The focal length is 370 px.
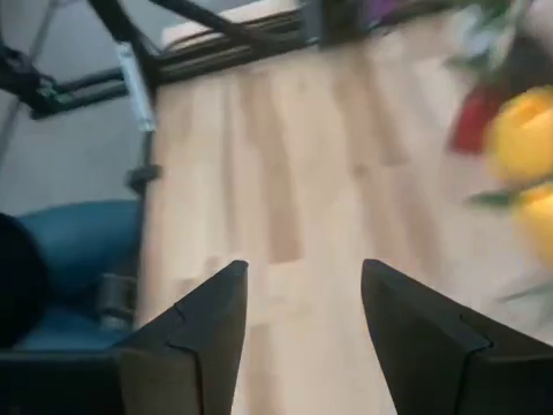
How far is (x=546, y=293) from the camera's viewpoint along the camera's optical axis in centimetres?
41.0

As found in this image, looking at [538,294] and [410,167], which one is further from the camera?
[410,167]

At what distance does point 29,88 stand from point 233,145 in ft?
1.407

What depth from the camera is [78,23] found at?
2.508 m

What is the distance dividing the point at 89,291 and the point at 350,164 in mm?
577

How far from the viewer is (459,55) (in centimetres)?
59.5

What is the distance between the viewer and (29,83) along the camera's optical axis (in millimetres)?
691

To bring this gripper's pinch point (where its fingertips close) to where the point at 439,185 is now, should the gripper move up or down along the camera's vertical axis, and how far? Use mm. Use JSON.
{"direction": "up", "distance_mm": 49}

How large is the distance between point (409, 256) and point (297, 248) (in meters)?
0.141

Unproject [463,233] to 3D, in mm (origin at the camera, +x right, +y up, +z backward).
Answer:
(230, -32, -460)

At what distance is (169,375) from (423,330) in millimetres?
49

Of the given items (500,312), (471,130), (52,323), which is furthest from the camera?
(52,323)

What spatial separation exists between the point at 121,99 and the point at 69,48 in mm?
2127

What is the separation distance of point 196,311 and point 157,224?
0.522 meters

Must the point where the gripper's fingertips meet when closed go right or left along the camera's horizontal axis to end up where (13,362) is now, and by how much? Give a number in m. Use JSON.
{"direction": "left", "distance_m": 0.034}

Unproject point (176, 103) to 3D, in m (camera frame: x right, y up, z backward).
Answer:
(-0.186, 0.193, -0.689)

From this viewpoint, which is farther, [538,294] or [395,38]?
[395,38]

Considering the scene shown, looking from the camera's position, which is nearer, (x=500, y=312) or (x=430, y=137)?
(x=500, y=312)

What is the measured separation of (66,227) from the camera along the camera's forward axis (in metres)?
0.724

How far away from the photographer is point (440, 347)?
0.218ft

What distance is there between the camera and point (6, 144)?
2.010m

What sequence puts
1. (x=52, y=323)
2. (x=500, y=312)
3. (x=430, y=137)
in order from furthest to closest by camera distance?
(x=52, y=323) → (x=430, y=137) → (x=500, y=312)

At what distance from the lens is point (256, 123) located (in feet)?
2.032

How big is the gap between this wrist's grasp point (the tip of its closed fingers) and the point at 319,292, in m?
0.368

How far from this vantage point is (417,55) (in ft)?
2.010

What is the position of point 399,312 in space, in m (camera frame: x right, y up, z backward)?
(0.027, -0.023, -0.082)

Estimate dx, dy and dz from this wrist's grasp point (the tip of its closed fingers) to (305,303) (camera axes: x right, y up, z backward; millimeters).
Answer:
(27, -100, -351)
